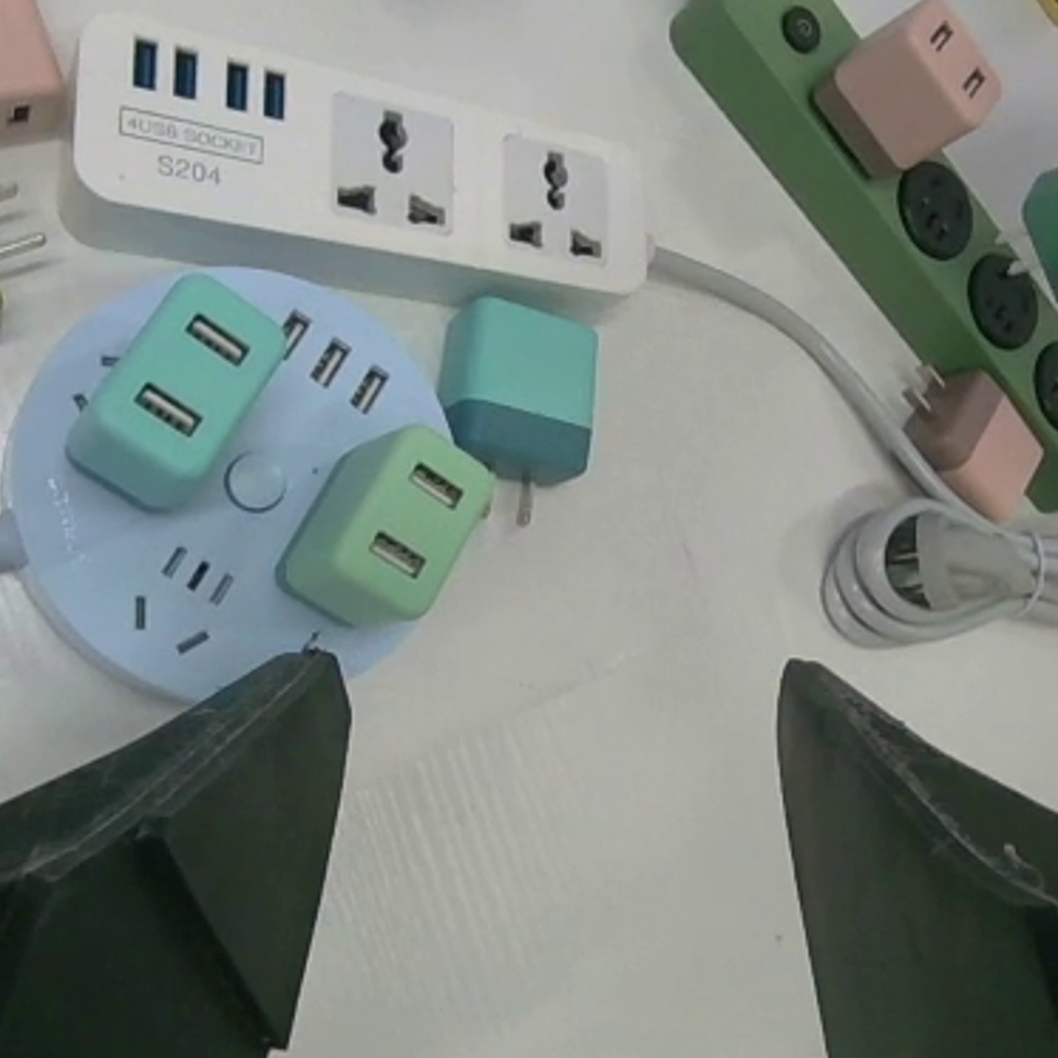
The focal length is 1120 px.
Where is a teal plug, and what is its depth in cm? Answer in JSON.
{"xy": [165, 412], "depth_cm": 21.6}
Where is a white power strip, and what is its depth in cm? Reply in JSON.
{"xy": [222, 151], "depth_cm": 27.0}
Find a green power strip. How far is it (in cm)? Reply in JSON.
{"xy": [764, 32], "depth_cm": 36.8}
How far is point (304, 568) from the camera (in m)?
0.245
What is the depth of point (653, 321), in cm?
36.7
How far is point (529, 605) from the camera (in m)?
0.334
